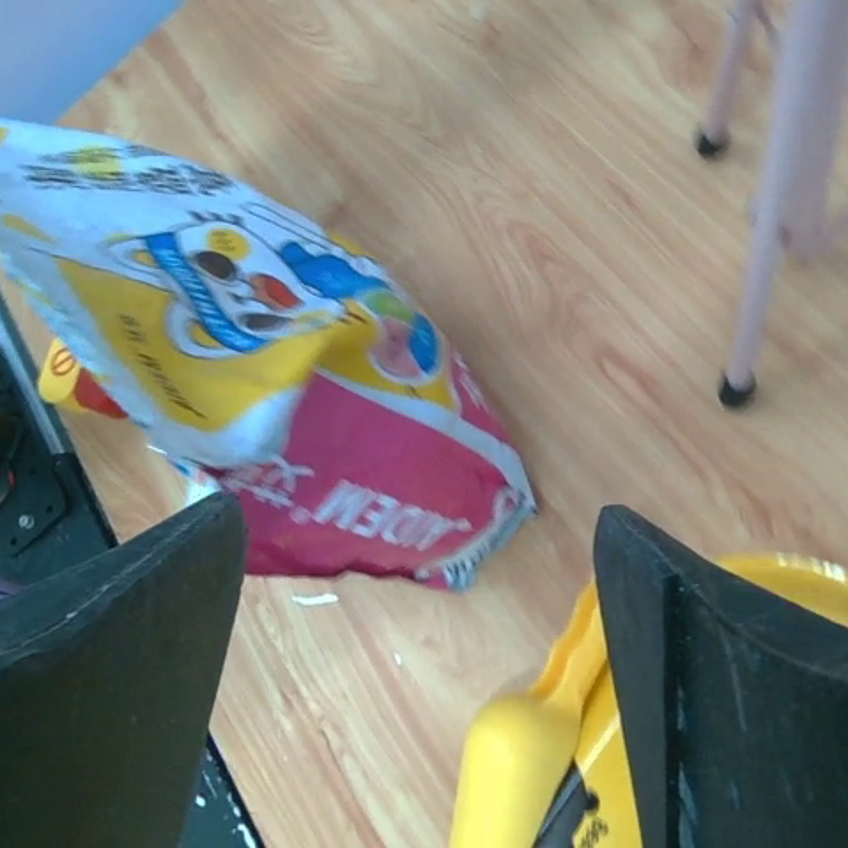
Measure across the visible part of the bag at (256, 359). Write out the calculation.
Real size ≈ 34.3 cm
Opposite edges: (17, 123), (471, 572)
Size in the image = √((471 - 17)² + (572 - 123)²) = 639 px
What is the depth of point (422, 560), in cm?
41.1
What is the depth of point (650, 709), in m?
0.115
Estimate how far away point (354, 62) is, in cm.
62.6
